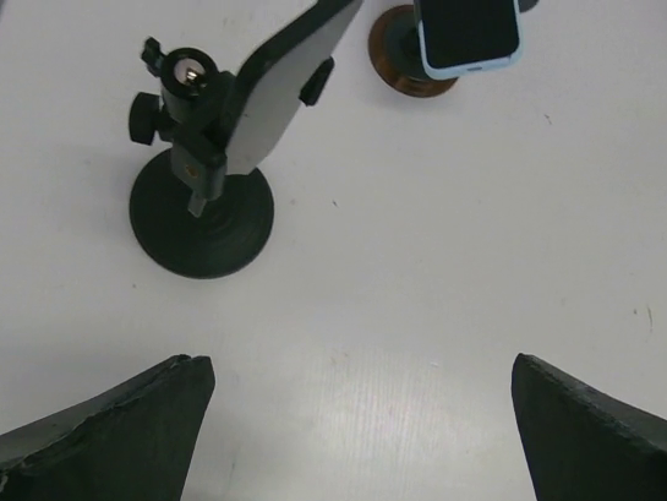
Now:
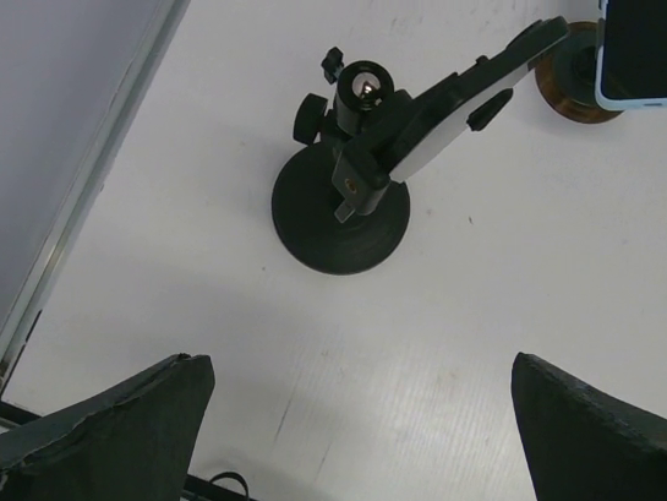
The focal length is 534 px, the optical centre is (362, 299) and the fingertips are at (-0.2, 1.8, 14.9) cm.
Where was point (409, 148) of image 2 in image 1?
[234, 120]
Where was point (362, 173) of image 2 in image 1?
[197, 154]
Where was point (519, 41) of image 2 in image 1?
[318, 4]
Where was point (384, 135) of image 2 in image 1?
[213, 114]
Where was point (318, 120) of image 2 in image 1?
[153, 118]
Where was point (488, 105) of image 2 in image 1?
[315, 78]
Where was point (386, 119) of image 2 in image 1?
[211, 99]
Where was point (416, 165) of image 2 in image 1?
[262, 149]
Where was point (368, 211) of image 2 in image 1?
[216, 195]
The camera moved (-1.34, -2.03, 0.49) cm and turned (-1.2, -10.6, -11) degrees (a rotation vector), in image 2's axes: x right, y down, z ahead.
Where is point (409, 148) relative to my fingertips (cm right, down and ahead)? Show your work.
In image 1: (234, 120)
Lens distortion: small
Corrected for the turn = (234, 120) rotated by (1.2, 10.6, 11) degrees = (371, 100)
Parallax in y = 100 - 148 = -48 px
Pixels from centre = 100 - 299 = -199 px
Depth = (focal length * move down - pixels from centre * move ahead) / parallax = (534 * (-2.03) - (-199) * 0.49) / (-48) = (-1084.02 - (-97.51)) / (-48) = -986.51 / (-48) = 20.6 cm
Right of the camera = (x - centre x) * depth / focal length = (409 - 362) * 20.6 / 534 = 1.8 cm
Down from the camera = (y - centre y) * depth / focal length = (148 - 299) * 20.6 / 534 = -5.8 cm
Offset = (right, down, depth) - fingertips = (1.8, -5.8, 20.6) - (-0.2, 1.8, 14.9) = (2.0, -7.6, 5.7) cm
Would closing now pinch that exact spot? no
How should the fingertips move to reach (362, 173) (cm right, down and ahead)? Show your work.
In image 1: (197, 154)
Lens distortion: small
Corrected for the turn = (197, 154) rotated by (1.2, 10.6, 11) degrees = (330, 128)
Parallax in y = 128 - 173 = -45 px
Pixels from centre = 128 - 299 = -171 px
Depth = (focal length * move down - pixels from centre * move ahead) / parallax = (534 * (-2.03) - (-171) * 0.49) / (-45) = (-1084.02 - (-83.79)) / (-45) = -1000.23 / (-45) = 22.2 cm
Right of the camera = (x - centre x) * depth / focal length = (362 - 362) * 22.2 / 534 = 0.0 cm
Down from the camera = (y - centre y) * depth / focal length = (173 - 299) * 22.2 / 534 = -5.2 cm
Offset = (right, down, depth) - fingertips = (0.0, -5.2, 22.2) - (-0.2, 1.8, 14.9) = (0.2, -7.0, 7.3) cm
Would closing now pinch that exact spot? no
